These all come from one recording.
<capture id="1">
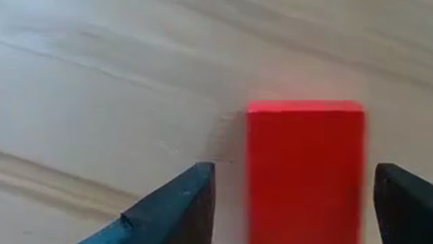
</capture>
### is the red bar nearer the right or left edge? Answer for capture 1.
right

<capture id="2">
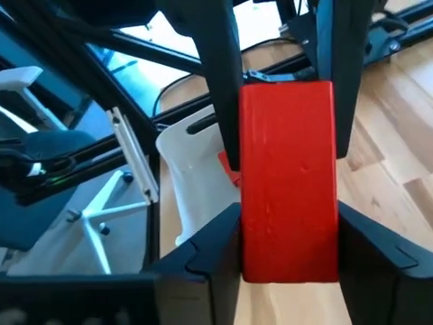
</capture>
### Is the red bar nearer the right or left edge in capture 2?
right

